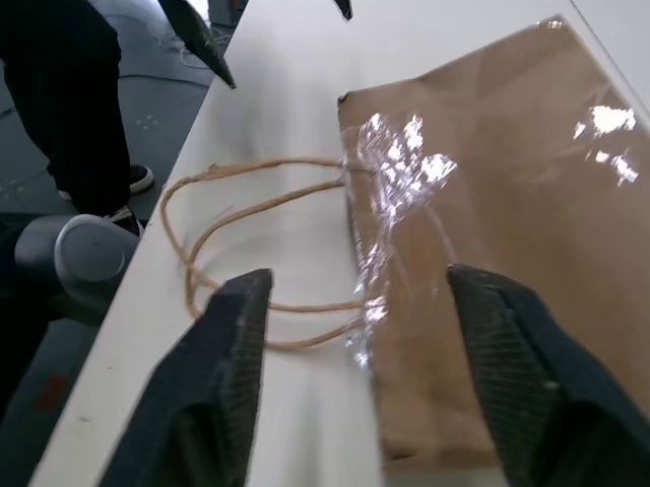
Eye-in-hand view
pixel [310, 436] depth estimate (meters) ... 0.18
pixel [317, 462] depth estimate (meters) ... 0.17
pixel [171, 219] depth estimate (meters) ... 0.25
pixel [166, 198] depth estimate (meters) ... 0.26
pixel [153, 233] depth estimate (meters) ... 0.24
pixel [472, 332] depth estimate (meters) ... 0.09
